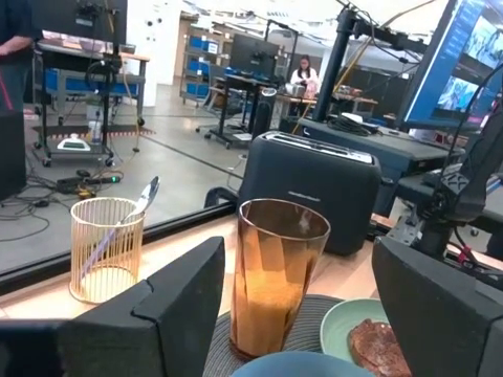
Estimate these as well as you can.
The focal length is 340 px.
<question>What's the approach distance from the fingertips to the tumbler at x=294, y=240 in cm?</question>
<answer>16.4 cm.</answer>
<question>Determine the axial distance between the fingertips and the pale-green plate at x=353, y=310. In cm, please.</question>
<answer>26.0 cm.</answer>
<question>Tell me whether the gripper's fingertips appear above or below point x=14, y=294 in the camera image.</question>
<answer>Above.</answer>
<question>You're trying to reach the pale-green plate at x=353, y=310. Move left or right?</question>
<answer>Right.</answer>
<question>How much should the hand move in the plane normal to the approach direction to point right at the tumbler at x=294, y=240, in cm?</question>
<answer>1.2 cm to the right, 8.3 cm down.</answer>
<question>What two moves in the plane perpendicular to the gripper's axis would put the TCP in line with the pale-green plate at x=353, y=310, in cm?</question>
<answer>9.7 cm to the right, 23.5 cm down.</answer>
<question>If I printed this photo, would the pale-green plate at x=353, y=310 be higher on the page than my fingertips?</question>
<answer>No.</answer>
